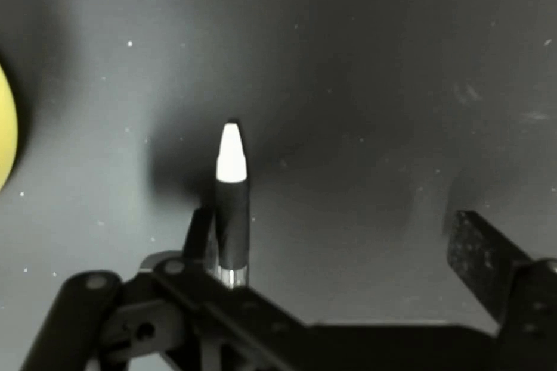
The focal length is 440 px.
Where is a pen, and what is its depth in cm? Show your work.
Location: (231, 177)
Endpoints: (216, 205), (248, 205)
Size in the image = 248 − 216 = 32 px
Physical size ≈ 1.2 cm
Distance = focal length × physical size ÷ size in the image = 440 × 1.2 ÷ 32 = 16.5 cm
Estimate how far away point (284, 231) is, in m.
0.172
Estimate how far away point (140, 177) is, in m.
0.160
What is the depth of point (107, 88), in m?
0.148
